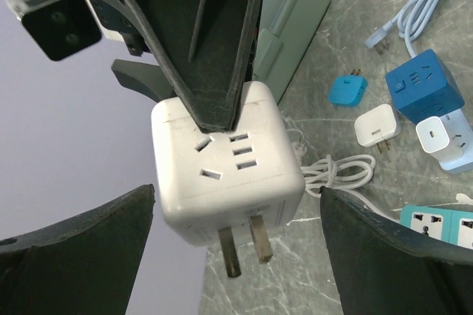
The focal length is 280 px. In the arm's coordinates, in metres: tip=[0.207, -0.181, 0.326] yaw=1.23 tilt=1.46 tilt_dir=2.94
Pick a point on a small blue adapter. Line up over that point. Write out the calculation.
Small blue adapter: at (423, 88)
Spot straight below the gripper: (461, 259)
Error right in the picture ≈ 0.045 m (measured in the arm's xy plane; from this camera angle, the point appears left of the landing spot)
Error up in the picture ≈ 0.175 m
Picture right, in the arm's axes = (cos(yaw), sin(yaw)) = (cos(1.23), sin(1.23)) = (0.334, 0.942)
Picture up, in the arm's axes = (-sin(yaw), cos(yaw)) = (-0.942, 0.334)
Move = error right * picture right + error up * picture up = 0.045 * (0.334, 0.942) + 0.175 * (-0.942, 0.334) = (-0.150, 0.101) m
New position = tip + move = (0.207, -0.181) + (-0.150, 0.101) = (0.057, -0.080) m
Distance to move = sqrt((-0.150)^2 + 0.101^2) = 0.181 m
Lined up before moving (within 0.02 m)? 0.181 >= 0.02, so no
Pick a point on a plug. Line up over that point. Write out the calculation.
Plug: at (376, 124)
Spot straight below the gripper: (461, 259)
Error right in the picture ≈ -0.046 m
Error up in the picture ≈ 0.207 m
Picture right, in the arm's axes = (cos(yaw), sin(yaw)) = (cos(1.23), sin(1.23)) = (0.334, 0.942)
Picture up, in the arm's axes = (-sin(yaw), cos(yaw)) = (-0.942, 0.334)
Move = error right * picture right + error up * picture up = -0.046 * (0.334, 0.942) + 0.207 * (-0.942, 0.334) = (-0.210, 0.026) m
New position = tip + move = (0.207, -0.181) + (-0.210, 0.026) = (-0.003, -0.155) m
Distance to move = sqrt((-0.210)^2 + 0.026^2) = 0.212 m
Lined up before moving (within 0.02 m)? 0.212 >= 0.02, so no
